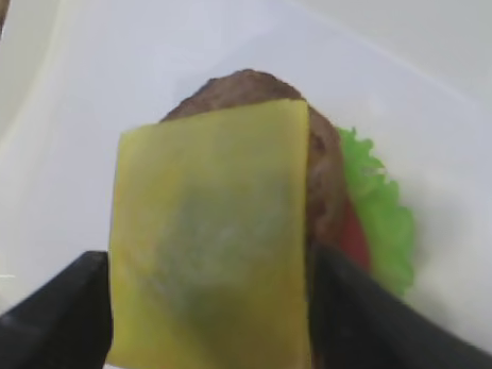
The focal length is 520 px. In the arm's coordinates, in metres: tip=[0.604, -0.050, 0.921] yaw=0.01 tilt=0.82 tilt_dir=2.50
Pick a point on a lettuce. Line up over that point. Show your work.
Lettuce: pixel (390, 221)
Where the gripper would land: (287, 279)
Gap right in the image ~ 0.021 m
Gap up in the image ~ 0.017 m
Image right, in the arm's axes = (cos(yaw), sin(yaw)) = (cos(0.01), sin(0.01)) = (1.000, 0.010)
Image up, in the arm's axes = (-sin(yaw), cos(yaw)) = (-0.010, 1.000)
Move = gap right * image right + gap up * image up = 0.021 * (1.000, 0.010) + 0.017 * (-0.010, 1.000) = (0.021, 0.017) m
Goal = tip + move = (0.604, -0.050) + (0.021, 0.017) = (0.625, -0.033) m
Length of the move = sqrt(0.021**2 + 0.017**2) = 0.027 m
Lined up before moving (within 0.02 m)? 0.027 >= 0.02, so no
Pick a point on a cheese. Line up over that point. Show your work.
Cheese: pixel (209, 253)
Where the gripper would land: (287, 279)
Gap right in the image ~ -0.027 m
Gap up in the image ~ 0.007 m
Image right, in the arm's axes = (cos(yaw), sin(yaw)) = (cos(0.01), sin(0.01)) = (1.000, 0.010)
Image up, in the arm's axes = (-sin(yaw), cos(yaw)) = (-0.010, 1.000)
Move = gap right * image right + gap up * image up = -0.027 * (1.000, 0.010) + 0.007 * (-0.010, 1.000) = (-0.027, 0.007) m
Goal = tip + move = (0.604, -0.050) + (-0.027, 0.007) = (0.577, -0.043) m
Length of the move = sqrt((-0.027)**2 + 0.007**2) = 0.028 m
Lined up before moving (within 0.02 m)? 0.028 >= 0.02, so no
